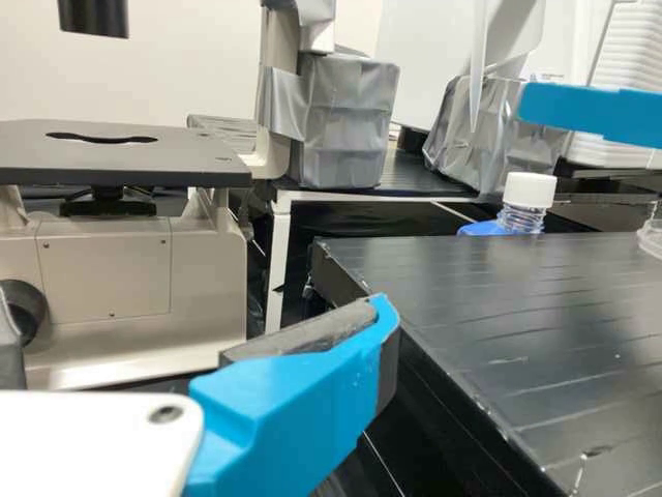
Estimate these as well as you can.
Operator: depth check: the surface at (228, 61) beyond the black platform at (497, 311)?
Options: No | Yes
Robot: Yes
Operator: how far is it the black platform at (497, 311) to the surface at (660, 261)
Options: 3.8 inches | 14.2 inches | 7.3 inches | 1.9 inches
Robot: 7.3 inches
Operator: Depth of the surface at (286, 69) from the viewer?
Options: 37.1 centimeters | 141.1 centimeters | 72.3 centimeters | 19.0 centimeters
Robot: 37.1 centimeters
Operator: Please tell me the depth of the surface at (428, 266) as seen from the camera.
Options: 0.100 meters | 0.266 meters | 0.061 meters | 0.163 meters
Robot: 0.266 meters
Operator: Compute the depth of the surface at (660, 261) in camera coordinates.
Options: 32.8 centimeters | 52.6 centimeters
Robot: 32.8 centimeters
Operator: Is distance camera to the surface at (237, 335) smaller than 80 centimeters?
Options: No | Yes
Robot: Yes
